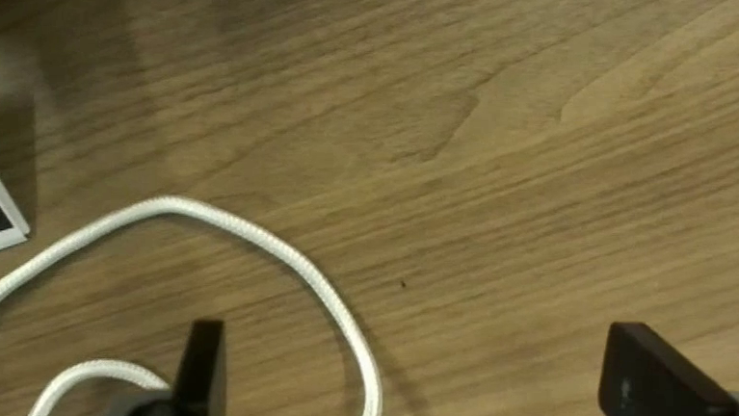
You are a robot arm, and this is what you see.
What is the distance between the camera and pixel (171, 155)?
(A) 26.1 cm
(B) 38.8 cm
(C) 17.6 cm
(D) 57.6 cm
(A)
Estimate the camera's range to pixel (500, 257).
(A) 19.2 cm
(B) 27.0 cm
(B)
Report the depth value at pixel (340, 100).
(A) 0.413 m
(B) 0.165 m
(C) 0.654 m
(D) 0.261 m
(D)
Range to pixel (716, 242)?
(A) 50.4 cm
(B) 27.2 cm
(B)
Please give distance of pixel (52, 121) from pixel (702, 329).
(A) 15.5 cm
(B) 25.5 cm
(B)
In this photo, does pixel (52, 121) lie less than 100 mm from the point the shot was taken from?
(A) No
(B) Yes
(A)
